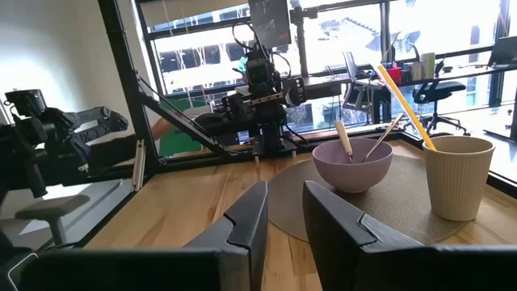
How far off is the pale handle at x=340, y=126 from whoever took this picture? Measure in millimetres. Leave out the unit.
579

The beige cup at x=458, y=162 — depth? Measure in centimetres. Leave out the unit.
33.8

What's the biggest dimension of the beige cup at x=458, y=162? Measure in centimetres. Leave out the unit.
12.2

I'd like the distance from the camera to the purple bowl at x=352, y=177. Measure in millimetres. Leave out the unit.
449

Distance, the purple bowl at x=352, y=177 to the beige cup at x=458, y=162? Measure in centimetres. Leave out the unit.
15.3

